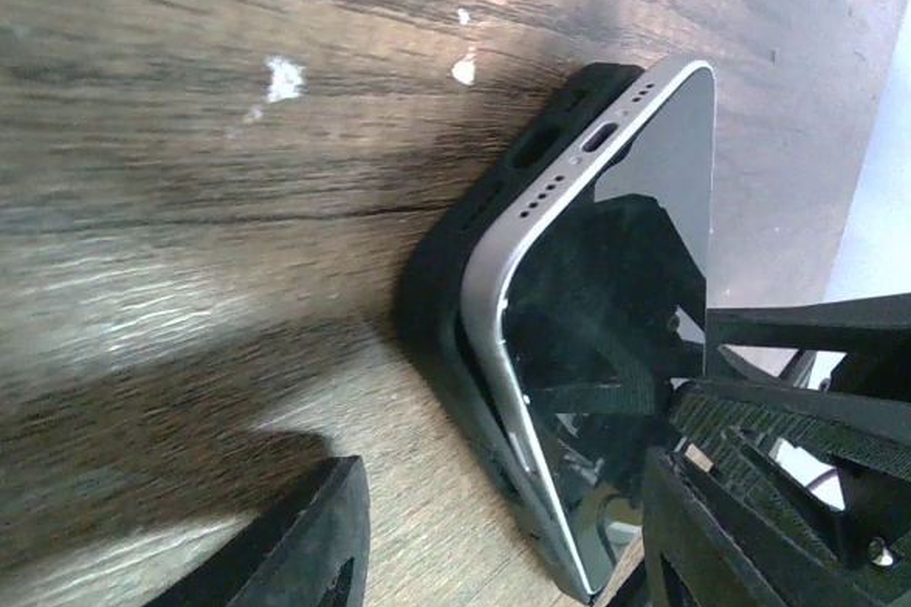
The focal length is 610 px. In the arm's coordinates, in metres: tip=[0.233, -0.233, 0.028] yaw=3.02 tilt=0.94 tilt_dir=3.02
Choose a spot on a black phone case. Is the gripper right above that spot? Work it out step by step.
Black phone case: at (428, 288)
Going straight down, the gripper lands at: (403, 436)
Error right in the picture ≈ 0.002 m
Error up in the picture ≈ 0.031 m
Picture right, in the arm's axes = (cos(yaw), sin(yaw)) = (cos(3.02), sin(3.02)) = (-0.993, 0.121)
Picture up, in the arm's axes = (-sin(yaw), cos(yaw)) = (-0.121, -0.993)
Move = error right × picture right + error up × picture up = 0.002 × (-0.993, 0.121) + 0.031 × (-0.121, -0.993) = (-0.006, -0.031) m
Goal = tip + move = (0.233, -0.233) + (-0.006, -0.031) = (0.227, -0.264) m
Length of the move = √((-0.006)² + (-0.031)²) = 0.032 m
Lined up (within 0.02 m)? 0.032 ≥ 0.02, so no
